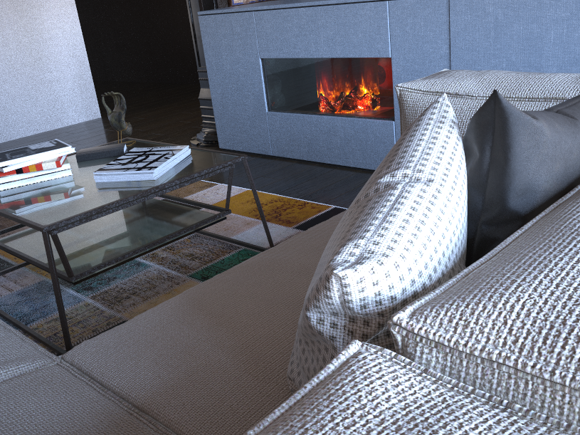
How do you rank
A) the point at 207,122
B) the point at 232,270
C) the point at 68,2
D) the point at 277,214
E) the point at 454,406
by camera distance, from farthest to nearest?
the point at 68,2, the point at 207,122, the point at 277,214, the point at 232,270, the point at 454,406

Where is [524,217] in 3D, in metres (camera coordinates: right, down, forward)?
(0.33, 0.00, 0.89)

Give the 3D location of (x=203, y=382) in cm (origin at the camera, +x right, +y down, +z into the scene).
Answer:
(-14, 26, 99)

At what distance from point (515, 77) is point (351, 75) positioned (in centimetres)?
157

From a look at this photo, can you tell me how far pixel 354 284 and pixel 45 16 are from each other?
534 cm

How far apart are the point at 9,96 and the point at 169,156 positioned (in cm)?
356

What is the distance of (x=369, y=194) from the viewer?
812 millimetres

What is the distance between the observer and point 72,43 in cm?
543

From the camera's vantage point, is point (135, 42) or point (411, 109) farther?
point (135, 42)

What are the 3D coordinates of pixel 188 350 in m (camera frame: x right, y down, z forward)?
(-0.17, 0.23, 1.08)

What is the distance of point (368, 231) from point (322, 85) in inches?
106

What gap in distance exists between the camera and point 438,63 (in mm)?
2766

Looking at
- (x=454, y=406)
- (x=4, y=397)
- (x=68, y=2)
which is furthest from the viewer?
(x=68, y=2)

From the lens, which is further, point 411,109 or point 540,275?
point 411,109

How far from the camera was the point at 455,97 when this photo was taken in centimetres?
167

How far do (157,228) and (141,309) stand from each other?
1.02 feet

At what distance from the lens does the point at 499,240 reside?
2.98 feet

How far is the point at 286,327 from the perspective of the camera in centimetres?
109

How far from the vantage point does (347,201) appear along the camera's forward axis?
9.36 ft

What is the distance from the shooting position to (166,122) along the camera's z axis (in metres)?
5.13

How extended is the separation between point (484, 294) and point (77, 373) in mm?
787

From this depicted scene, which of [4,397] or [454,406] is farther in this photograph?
[4,397]

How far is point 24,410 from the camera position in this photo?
964 mm
